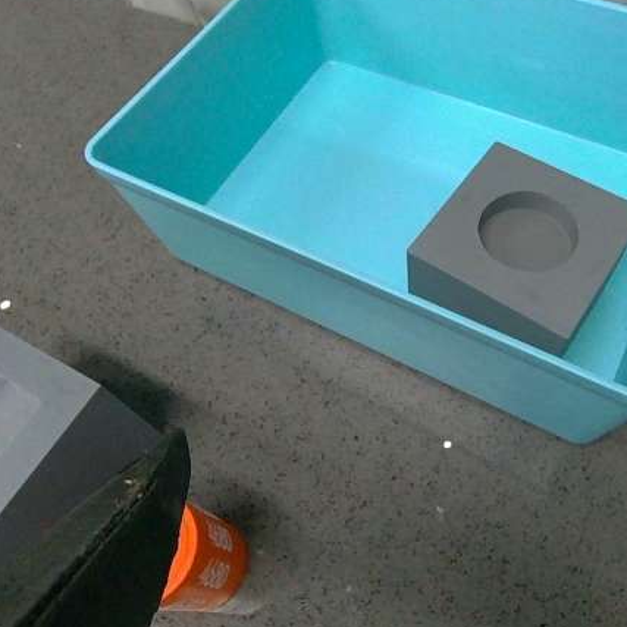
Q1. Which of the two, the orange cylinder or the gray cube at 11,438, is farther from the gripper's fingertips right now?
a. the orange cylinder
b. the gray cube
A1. b

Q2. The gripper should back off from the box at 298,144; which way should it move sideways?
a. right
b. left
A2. a

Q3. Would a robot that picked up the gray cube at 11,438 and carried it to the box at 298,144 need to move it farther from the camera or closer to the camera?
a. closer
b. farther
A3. b

